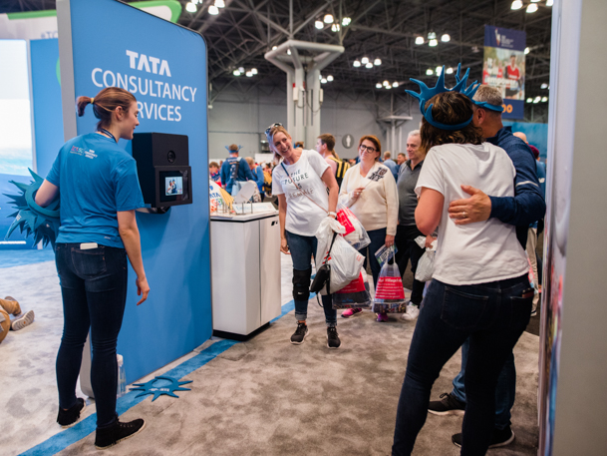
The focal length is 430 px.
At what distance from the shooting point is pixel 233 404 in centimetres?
222

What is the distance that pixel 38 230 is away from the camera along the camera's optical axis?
79.4 inches

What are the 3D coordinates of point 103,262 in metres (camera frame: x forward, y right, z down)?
(1.75, -0.82, 0.14)

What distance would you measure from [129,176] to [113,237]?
27 centimetres

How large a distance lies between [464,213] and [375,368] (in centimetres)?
165

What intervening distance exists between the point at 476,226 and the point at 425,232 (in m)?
0.15

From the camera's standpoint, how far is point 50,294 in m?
4.25

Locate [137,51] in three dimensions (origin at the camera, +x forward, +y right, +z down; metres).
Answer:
(2.40, -0.93, -0.99)

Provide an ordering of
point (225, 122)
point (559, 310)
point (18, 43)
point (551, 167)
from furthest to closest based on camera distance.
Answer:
point (225, 122) → point (18, 43) → point (551, 167) → point (559, 310)

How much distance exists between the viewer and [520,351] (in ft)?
9.52

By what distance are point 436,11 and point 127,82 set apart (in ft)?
40.7

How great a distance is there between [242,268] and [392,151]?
2245cm

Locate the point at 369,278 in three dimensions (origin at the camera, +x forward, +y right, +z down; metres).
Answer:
(4.79, 0.73, 0.57)

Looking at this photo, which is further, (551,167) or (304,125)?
(304,125)

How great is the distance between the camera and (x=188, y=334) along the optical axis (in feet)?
9.43

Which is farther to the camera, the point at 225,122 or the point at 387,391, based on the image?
the point at 225,122

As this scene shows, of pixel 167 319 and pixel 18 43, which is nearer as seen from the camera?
pixel 167 319

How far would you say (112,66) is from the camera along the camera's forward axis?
226 cm

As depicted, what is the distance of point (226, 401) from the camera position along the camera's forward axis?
2251 millimetres

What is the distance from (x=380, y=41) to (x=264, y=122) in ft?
27.0

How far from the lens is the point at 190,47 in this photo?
279cm

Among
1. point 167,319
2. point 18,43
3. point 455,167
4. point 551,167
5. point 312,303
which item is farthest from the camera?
point 18,43

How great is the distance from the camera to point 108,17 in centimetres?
222
